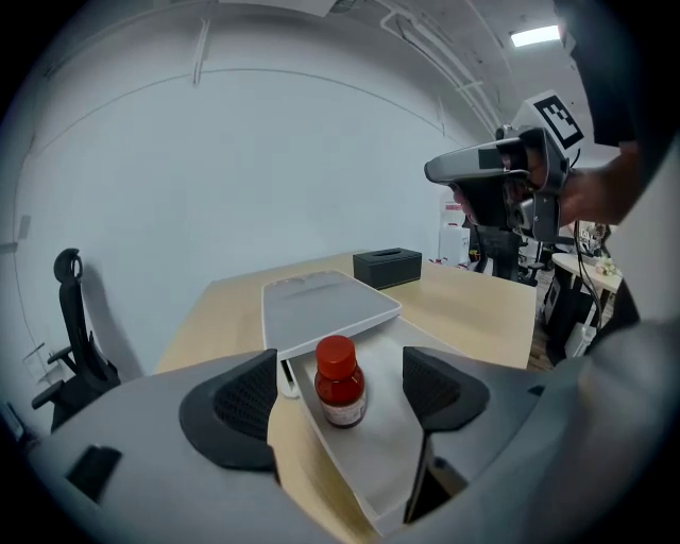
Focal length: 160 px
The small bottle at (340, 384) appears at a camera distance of 11 cm.
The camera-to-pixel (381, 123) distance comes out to 106 cm.
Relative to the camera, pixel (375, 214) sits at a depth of 122 cm.
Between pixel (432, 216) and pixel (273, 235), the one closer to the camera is pixel (273, 235).
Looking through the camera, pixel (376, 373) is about 19 cm away.
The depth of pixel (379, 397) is 15 cm.
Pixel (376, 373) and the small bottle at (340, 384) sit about 11 cm from each other.
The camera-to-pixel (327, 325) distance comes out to 20 cm.
